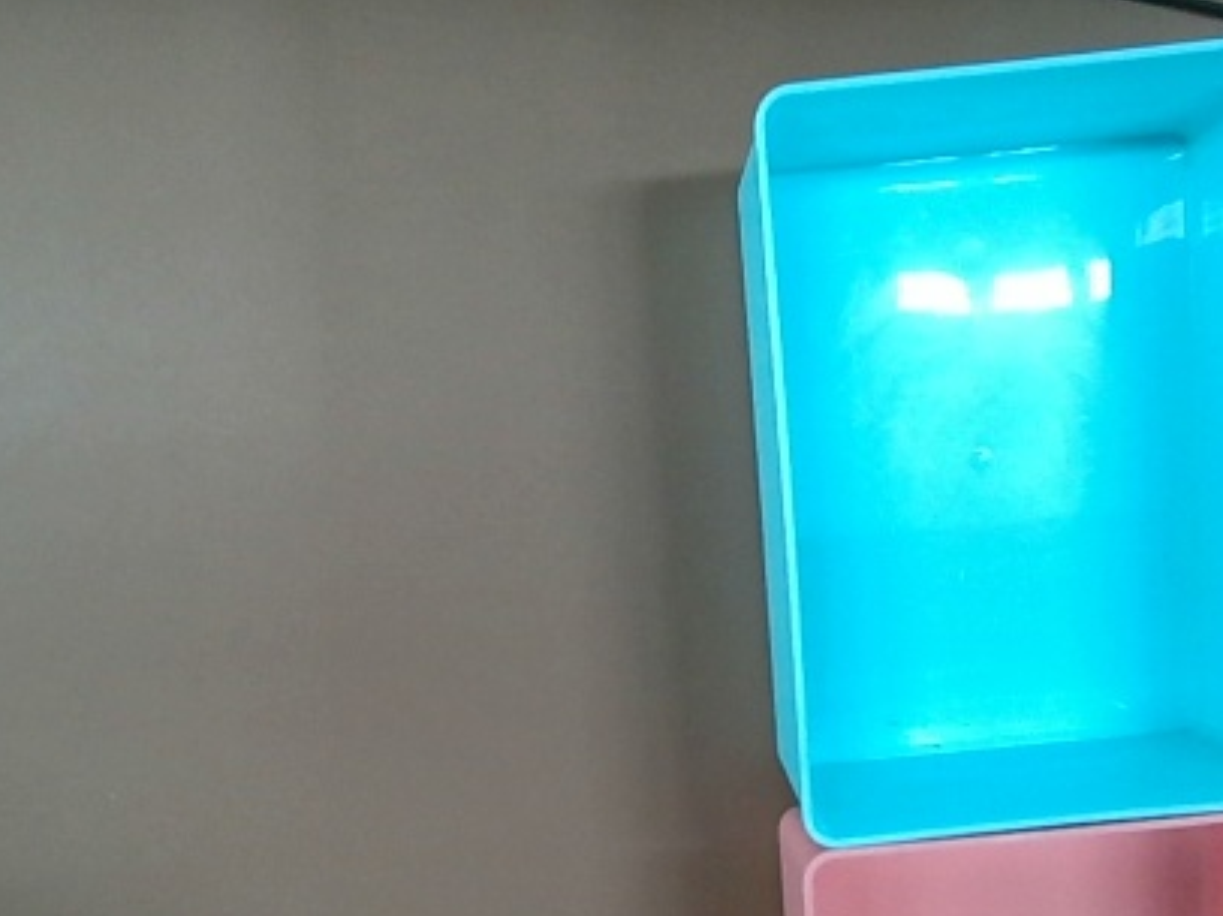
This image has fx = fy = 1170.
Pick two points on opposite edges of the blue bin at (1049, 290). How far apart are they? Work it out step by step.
True size ≈ 32.4 cm
Edge pixels: (1040, 61), (1094, 818)
Size in pixels = √((1094 - 1040)² + (818 - 61)²) = 759 px
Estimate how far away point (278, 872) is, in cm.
61.8
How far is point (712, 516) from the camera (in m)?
0.592
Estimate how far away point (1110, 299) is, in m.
0.578
